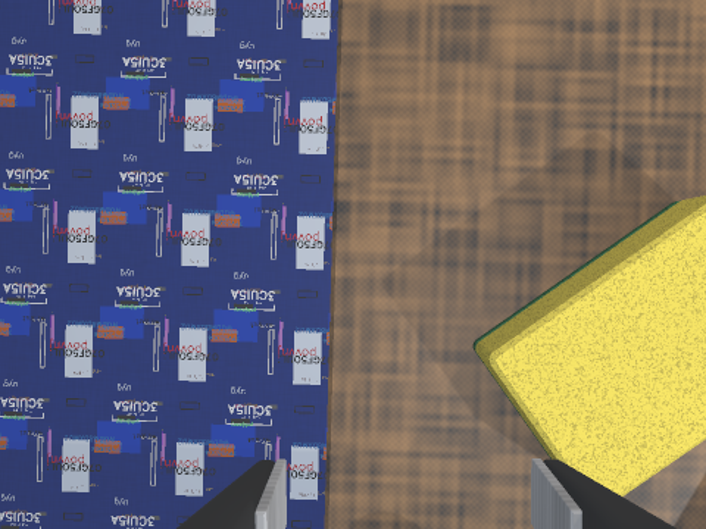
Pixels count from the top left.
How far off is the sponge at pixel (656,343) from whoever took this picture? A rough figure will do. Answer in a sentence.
From the lens, the sponge at pixel (656,343) is about 21 cm away.

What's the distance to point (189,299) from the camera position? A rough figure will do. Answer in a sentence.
The distance between the lens and point (189,299) is 106 cm.

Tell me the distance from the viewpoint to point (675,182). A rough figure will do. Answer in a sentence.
Point (675,182) has a depth from the camera of 25 cm.

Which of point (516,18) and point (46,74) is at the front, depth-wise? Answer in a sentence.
For point (516,18) versus point (46,74), closer to the camera is point (516,18).

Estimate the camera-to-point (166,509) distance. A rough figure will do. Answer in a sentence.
Looking through the camera, point (166,509) is about 106 cm away.

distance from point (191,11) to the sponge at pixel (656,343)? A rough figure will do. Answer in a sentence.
The distance of point (191,11) from the sponge at pixel (656,343) is about 106 cm.

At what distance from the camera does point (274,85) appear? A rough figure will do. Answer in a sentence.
The range from the camera to point (274,85) is 105 cm.

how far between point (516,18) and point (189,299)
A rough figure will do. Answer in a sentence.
Measured in 3D, the distance from point (516,18) to point (189,299) is 90 cm.

